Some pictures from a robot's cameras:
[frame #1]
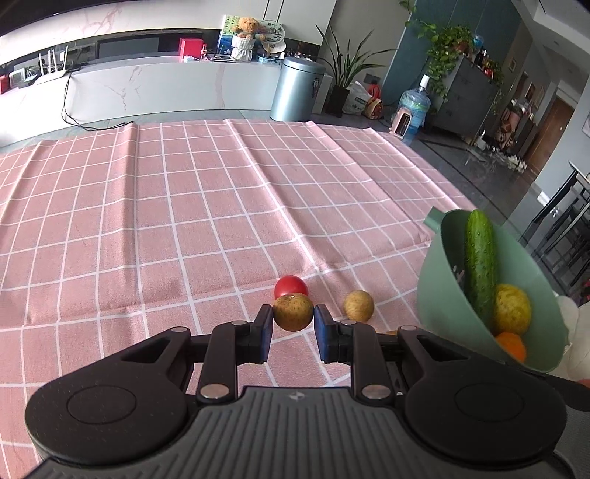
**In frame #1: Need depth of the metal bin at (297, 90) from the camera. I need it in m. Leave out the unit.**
1.37

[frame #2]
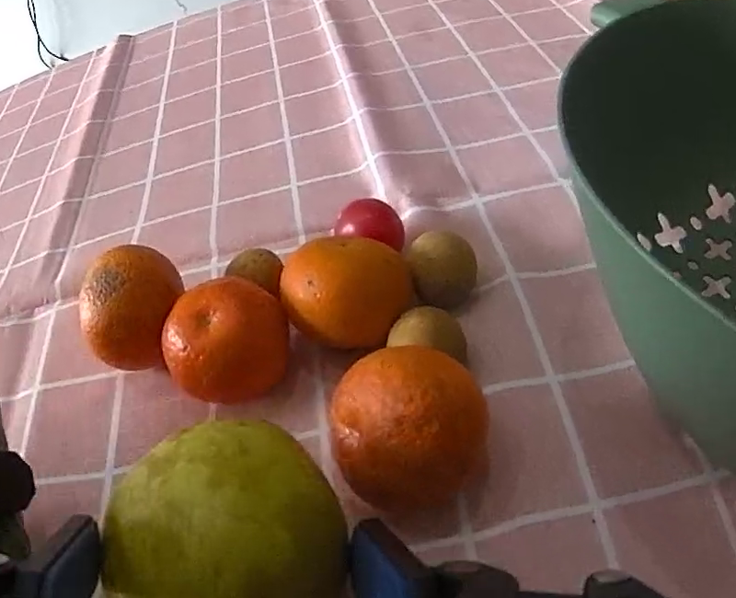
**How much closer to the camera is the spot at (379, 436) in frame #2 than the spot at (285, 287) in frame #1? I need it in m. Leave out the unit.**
0.04

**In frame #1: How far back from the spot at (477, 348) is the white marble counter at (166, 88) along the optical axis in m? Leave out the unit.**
1.06

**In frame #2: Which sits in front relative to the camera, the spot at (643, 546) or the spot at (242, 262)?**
spot at (643, 546)

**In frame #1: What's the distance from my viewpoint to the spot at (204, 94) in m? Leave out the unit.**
1.36

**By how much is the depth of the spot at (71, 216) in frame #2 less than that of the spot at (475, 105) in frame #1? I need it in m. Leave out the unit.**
2.05

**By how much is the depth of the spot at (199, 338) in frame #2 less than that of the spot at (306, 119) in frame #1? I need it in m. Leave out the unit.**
1.34

